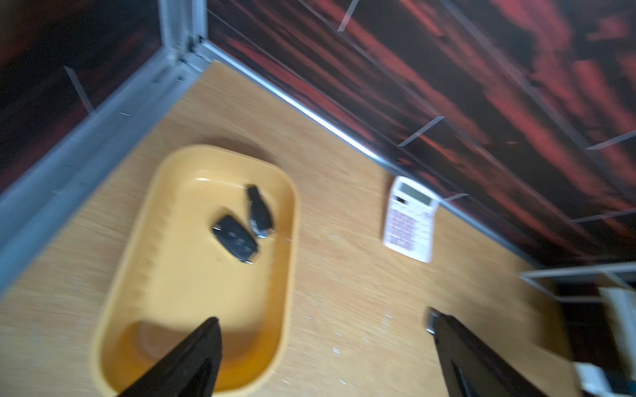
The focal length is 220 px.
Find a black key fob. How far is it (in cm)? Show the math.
Location: (235, 237)
Edges: (218, 221), (253, 256)
Size in pixels = sqrt((253 - 218)^2 + (256 - 221)^2) = 49 px
True size: about 6.6 cm
Distance from the camera = focal length * true size / size in pixels = 220 * 6.6 / 49 = 29.6 cm
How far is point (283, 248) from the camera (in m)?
0.311
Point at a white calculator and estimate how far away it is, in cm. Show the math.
Location: (414, 203)
Edges: (405, 254), (416, 182)
Size in pixels = sqrt((416 - 405)^2 + (254 - 182)^2) = 73 px
True size: about 15.4 cm
Distance from the camera = focal length * true size / size in pixels = 220 * 15.4 / 73 = 46.4 cm
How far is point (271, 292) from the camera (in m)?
0.304
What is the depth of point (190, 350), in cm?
7.9
